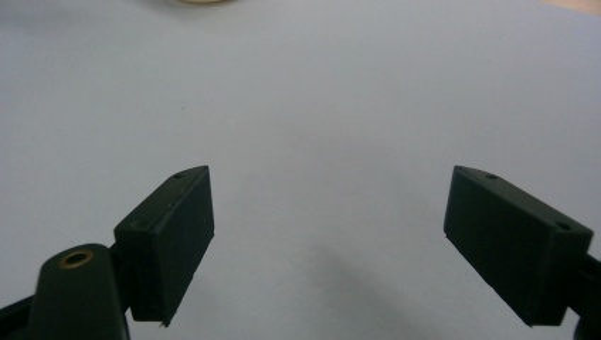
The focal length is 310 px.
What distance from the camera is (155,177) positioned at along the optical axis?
17.5cm

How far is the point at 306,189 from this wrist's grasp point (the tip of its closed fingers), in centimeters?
5.8

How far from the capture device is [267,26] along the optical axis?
10.59 inches

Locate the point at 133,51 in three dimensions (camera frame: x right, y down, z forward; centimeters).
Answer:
(-13.4, -9.5, 24.8)

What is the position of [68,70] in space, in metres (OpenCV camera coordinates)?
(-0.176, -0.076, 0.233)

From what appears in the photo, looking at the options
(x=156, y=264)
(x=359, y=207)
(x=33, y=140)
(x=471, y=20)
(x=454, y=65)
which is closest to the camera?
(x=156, y=264)

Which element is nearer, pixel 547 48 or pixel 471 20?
pixel 547 48

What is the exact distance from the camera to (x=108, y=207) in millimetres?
163

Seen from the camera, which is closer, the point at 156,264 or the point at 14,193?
the point at 156,264

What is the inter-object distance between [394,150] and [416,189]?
28mm

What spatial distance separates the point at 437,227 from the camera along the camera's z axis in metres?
0.156

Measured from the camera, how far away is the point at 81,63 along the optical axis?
0.781 ft

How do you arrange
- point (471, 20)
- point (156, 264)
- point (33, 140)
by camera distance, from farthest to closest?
point (471, 20) → point (33, 140) → point (156, 264)

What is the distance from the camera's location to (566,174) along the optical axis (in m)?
0.175

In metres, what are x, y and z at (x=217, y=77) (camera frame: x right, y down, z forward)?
(-0.061, -0.068, 0.227)

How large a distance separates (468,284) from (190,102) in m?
0.195

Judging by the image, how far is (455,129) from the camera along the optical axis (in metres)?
0.196

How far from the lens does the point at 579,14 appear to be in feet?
0.914

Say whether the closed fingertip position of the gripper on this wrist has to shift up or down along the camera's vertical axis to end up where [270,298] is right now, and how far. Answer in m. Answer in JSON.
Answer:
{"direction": "down", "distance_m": 0.050}

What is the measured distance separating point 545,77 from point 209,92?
0.246m

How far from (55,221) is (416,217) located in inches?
7.35

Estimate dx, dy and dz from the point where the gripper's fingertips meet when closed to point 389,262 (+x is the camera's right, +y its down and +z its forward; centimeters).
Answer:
(3.3, 3.8, 3.3)

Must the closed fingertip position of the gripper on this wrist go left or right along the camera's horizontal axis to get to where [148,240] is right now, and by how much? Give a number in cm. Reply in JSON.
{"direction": "left", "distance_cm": 4.0}

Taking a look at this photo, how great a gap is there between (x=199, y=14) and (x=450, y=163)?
24.9cm

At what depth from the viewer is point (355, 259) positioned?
0.480ft

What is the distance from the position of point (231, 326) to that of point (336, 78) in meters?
0.173

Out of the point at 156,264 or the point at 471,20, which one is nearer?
the point at 156,264
